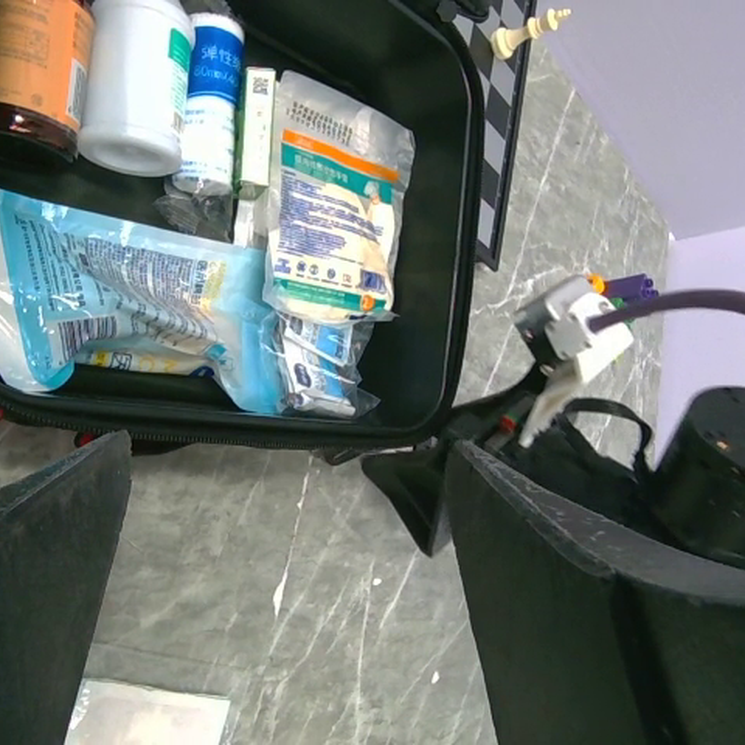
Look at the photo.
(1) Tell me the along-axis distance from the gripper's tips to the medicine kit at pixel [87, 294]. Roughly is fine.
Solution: 10 centimeters
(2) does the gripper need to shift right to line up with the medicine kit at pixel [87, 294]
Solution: no
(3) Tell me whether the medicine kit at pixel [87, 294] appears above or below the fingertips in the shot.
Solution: above
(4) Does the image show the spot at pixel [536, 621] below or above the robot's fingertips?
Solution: below
